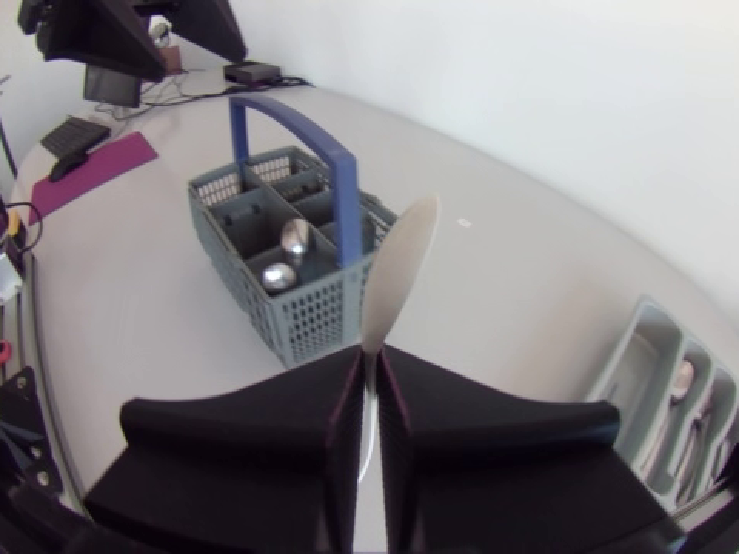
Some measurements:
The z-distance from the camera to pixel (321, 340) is 326 mm.
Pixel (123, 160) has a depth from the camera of 632 mm.
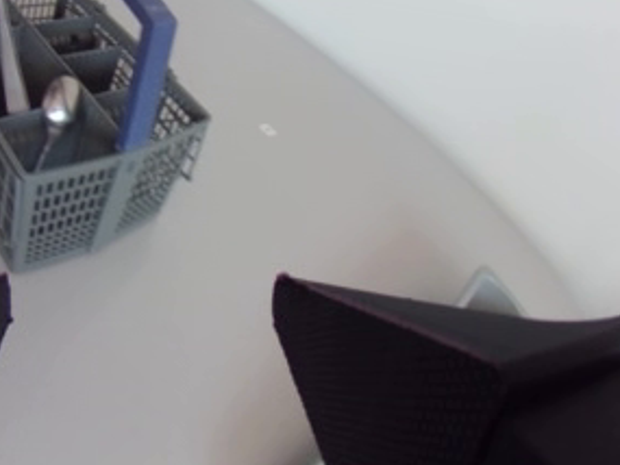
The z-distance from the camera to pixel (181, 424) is 319 mm.
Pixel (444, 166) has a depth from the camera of 742 mm.
